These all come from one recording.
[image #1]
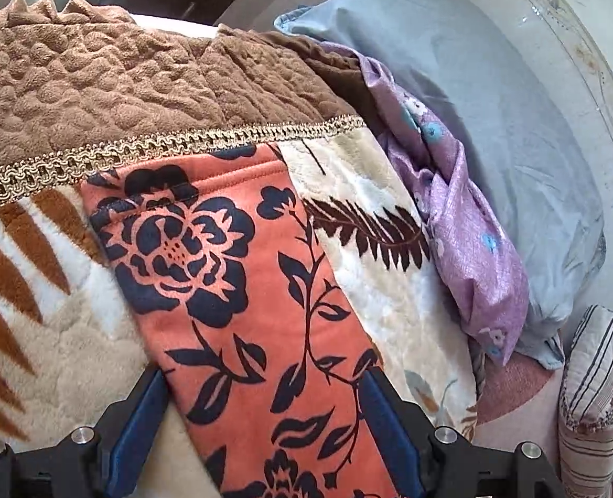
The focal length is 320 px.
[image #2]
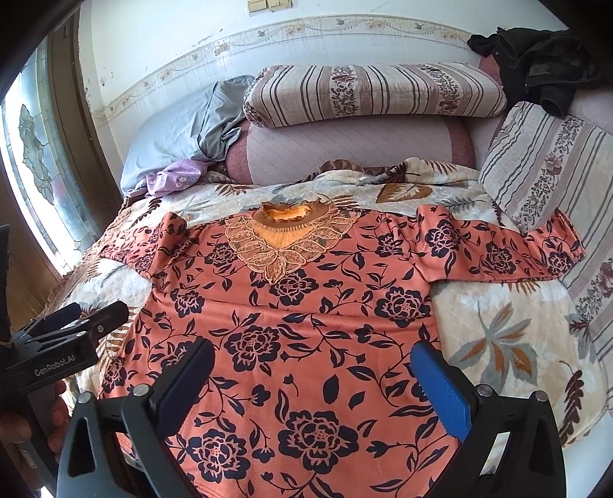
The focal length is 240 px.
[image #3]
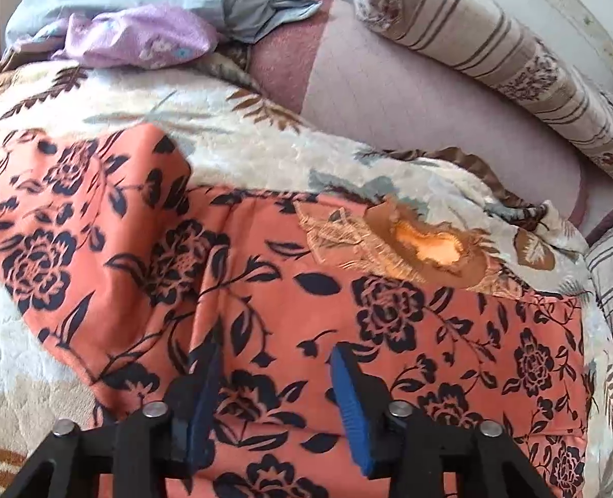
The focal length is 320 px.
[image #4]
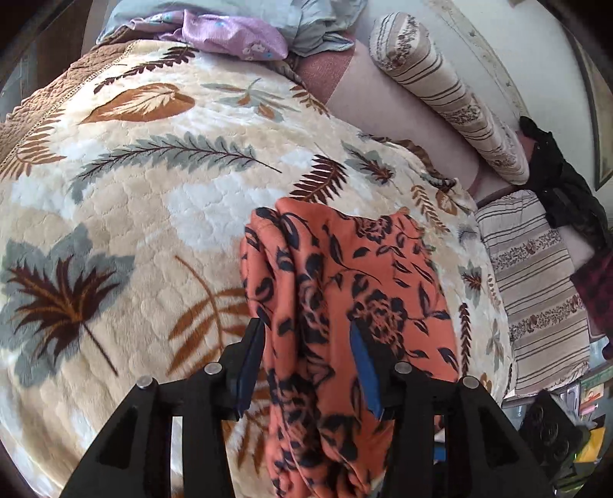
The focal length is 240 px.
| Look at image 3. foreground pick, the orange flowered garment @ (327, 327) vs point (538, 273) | orange flowered garment @ (327, 327) |
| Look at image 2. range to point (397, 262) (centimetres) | 35.4 |
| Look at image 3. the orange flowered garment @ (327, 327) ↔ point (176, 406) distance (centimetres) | 14.4 |
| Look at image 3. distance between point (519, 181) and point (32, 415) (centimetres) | 69.8 |
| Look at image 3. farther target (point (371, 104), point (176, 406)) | point (371, 104) |
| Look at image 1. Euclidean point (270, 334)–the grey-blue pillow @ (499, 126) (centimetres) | 40.5 |
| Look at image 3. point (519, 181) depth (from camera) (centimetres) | 47.4 |
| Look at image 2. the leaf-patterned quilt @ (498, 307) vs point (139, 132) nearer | leaf-patterned quilt @ (498, 307) |
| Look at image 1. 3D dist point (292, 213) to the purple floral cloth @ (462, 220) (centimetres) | 19.2 |
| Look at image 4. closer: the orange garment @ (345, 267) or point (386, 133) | orange garment @ (345, 267) |
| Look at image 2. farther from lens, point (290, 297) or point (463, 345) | point (290, 297) |
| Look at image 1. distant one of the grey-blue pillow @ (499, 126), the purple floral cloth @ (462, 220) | grey-blue pillow |
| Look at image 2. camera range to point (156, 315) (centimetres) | 33.7 |
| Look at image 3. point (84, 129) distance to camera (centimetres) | 27.3 |
